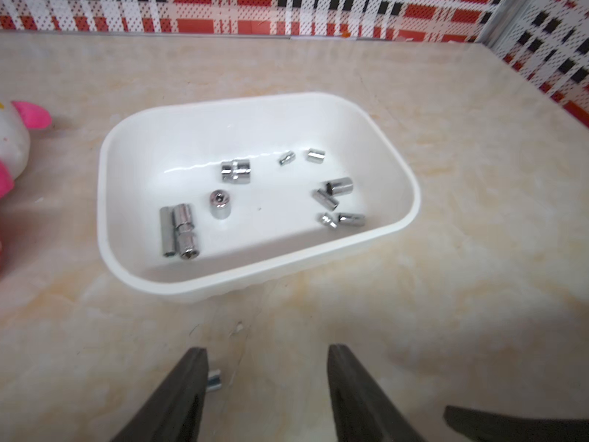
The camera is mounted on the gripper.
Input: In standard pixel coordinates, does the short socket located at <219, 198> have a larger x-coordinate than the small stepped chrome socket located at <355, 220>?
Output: no
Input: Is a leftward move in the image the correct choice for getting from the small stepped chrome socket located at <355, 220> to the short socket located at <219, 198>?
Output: yes
